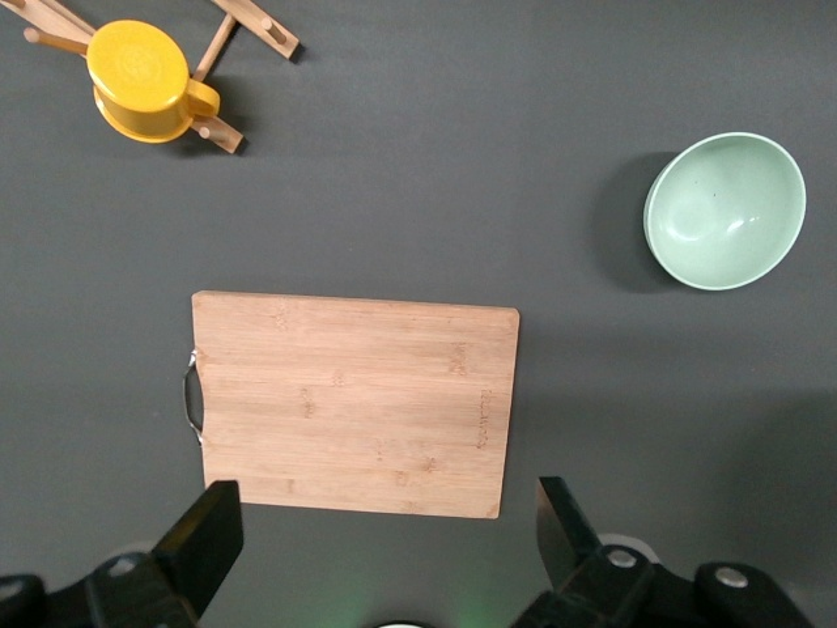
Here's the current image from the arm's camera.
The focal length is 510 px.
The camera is 50.5 centimetres above the table.
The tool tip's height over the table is 36.1 centimetres.
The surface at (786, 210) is 4.4 centimetres above the table.
